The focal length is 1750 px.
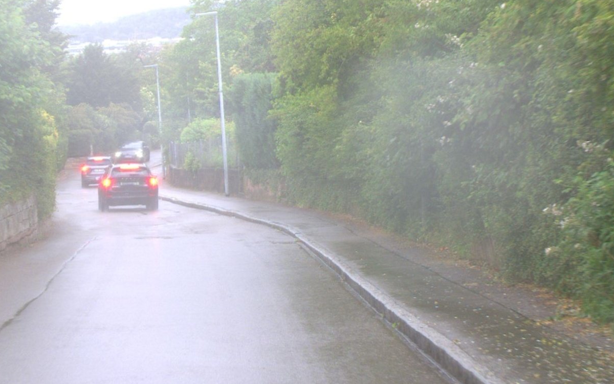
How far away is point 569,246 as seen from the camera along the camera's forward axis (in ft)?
55.2

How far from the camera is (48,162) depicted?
109 feet

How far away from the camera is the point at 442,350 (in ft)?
45.1

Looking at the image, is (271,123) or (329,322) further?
(271,123)

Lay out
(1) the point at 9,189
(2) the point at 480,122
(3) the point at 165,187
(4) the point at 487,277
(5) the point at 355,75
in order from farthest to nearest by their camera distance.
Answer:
(3) the point at 165,187
(5) the point at 355,75
(1) the point at 9,189
(4) the point at 487,277
(2) the point at 480,122

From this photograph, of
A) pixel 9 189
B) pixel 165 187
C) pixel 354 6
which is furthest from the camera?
pixel 165 187

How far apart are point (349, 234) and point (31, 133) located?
21.9 feet

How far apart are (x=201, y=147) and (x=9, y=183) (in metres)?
47.0

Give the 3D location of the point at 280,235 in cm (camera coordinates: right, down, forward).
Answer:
(-60, 95, 3886)

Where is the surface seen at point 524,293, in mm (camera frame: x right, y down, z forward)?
(2306, 1073, 18711)

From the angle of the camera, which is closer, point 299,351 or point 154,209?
point 299,351

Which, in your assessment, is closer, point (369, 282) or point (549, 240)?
point (549, 240)

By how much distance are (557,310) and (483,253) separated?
7730mm

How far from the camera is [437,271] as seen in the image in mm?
23393

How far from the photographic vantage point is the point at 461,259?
25.0m

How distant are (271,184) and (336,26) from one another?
16786 millimetres

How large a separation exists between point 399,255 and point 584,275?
1109 centimetres

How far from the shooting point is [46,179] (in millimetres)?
32846

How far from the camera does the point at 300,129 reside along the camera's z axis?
42.6 meters

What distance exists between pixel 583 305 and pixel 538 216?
172cm

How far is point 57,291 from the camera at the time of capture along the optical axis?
22.5m

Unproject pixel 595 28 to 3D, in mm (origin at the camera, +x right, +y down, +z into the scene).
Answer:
(1623, -915, 9932)

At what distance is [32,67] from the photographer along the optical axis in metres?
28.0
